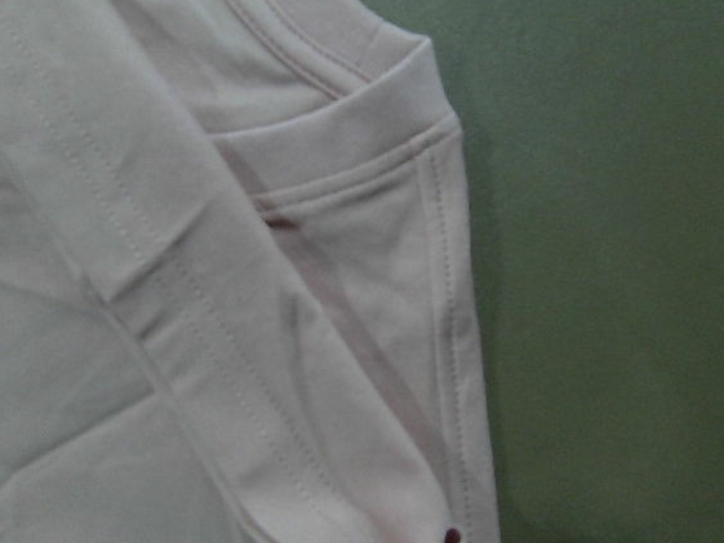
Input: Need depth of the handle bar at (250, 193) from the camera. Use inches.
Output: The camera can't see the handle bar from here.
